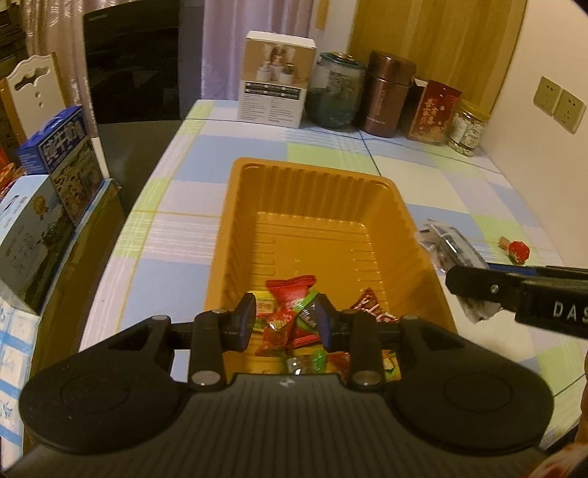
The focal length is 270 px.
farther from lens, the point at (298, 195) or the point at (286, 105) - the point at (286, 105)
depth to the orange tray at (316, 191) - 34.6 centimetres
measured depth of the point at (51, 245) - 49.0 centimetres
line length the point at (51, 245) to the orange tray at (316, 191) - 64.0 centimetres
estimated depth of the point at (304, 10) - 101.2 centimetres
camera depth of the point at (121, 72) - 57.0 centimetres
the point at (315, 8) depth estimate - 84.6 centimetres
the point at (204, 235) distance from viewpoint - 31.8 centimetres
